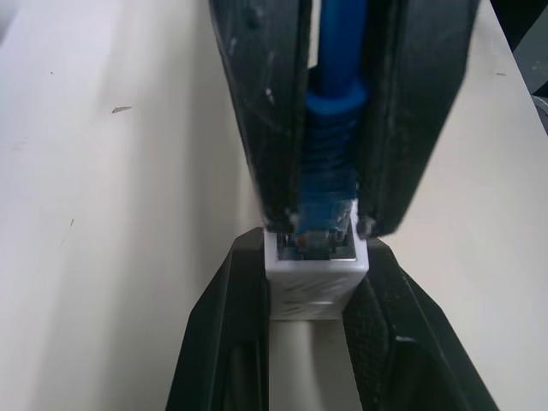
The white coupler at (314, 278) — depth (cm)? Around 6.9 centimetres.
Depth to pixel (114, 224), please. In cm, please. Looks like 10.7 centimetres.
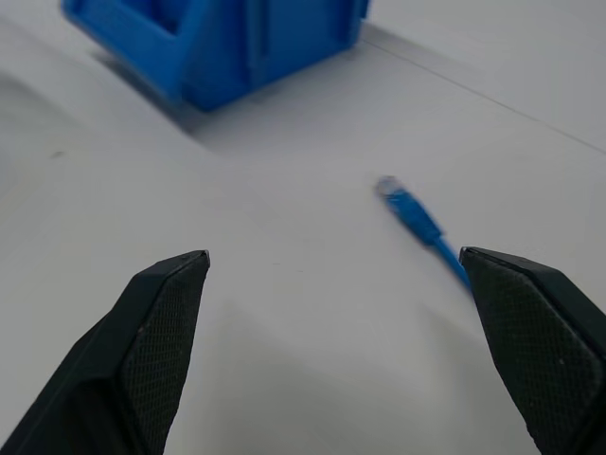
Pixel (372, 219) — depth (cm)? Around 17.5 centimetres.
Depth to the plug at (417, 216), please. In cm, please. Looks like 16.5 centimetres.
